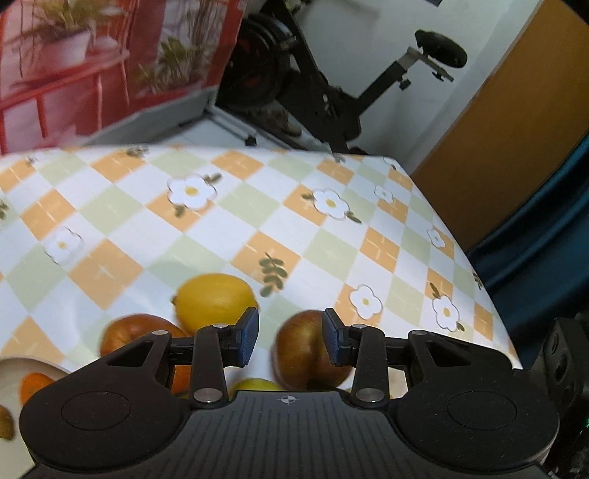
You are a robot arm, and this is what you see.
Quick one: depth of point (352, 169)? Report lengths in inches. ~17 inches.
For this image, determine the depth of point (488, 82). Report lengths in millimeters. ~476 millimeters.
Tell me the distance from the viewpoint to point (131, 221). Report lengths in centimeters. ~25 centimeters.
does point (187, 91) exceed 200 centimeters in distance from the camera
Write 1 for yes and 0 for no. 0
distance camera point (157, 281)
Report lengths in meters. ~0.22 meters.
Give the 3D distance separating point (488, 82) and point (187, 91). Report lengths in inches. ~41 inches.
